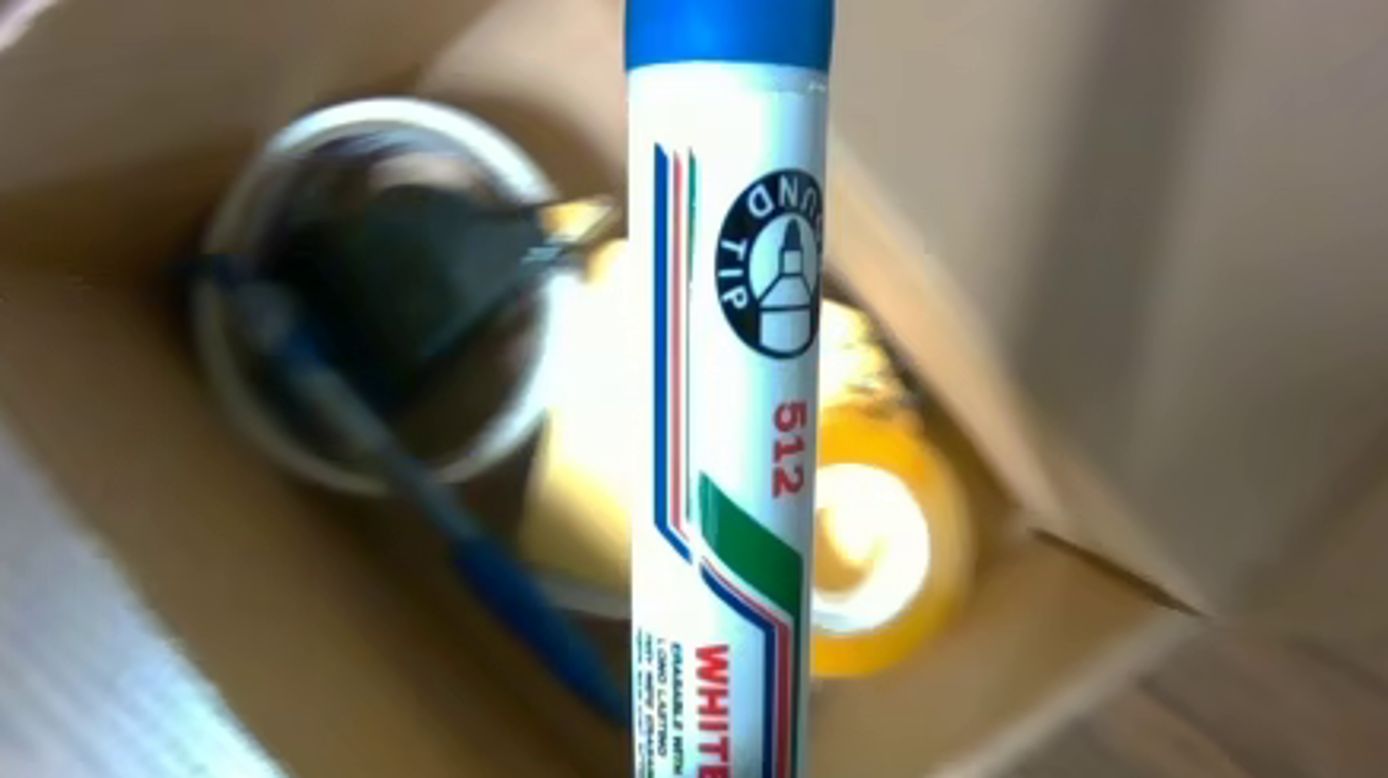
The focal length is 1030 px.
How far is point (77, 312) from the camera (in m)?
0.23
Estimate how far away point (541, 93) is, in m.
0.25
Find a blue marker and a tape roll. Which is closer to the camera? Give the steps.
Blue marker: pixel (732, 7), depth ≈ 6.7 cm
Tape roll: pixel (894, 538), depth ≈ 22.7 cm
Compare the depths: 6.7 < 22.7
Closer to the camera: blue marker
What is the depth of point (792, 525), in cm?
7.8
